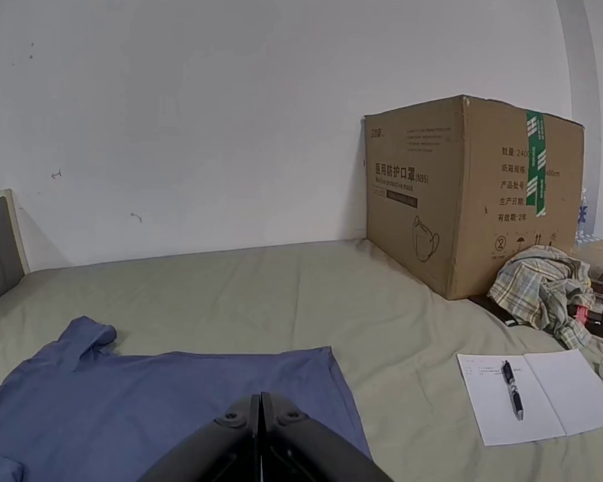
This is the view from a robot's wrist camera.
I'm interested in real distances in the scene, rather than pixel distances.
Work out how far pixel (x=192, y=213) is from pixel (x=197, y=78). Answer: 51.1 centimetres.
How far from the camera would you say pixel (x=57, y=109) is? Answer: 93.1 centimetres.
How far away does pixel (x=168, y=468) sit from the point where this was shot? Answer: 5.7 centimetres.
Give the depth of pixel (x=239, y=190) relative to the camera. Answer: 116.2 centimetres.
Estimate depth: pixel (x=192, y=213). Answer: 115.1 centimetres.
